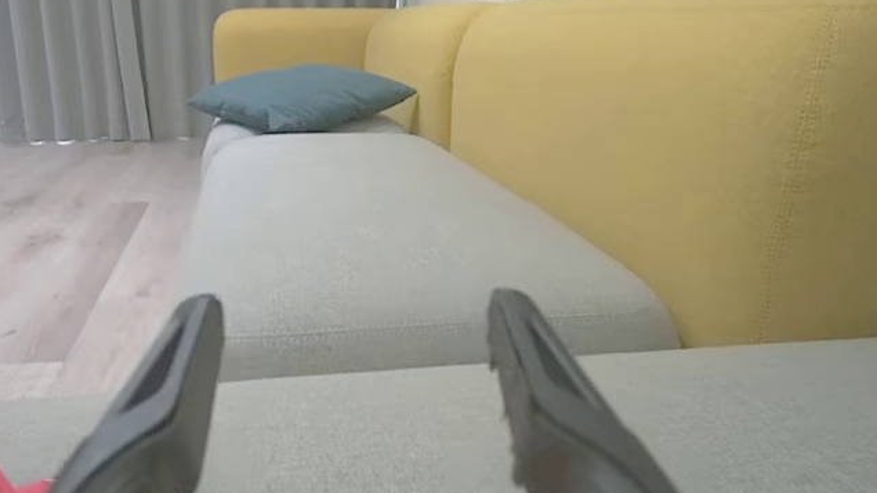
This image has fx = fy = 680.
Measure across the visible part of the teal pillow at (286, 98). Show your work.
Actual size: about 61.6 cm
Opposite edges: (191, 98), (405, 98)
Apparent size = 405 - 191 = 214 px
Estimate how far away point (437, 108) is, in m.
1.813
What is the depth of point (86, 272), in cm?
176.0
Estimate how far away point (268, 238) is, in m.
0.867
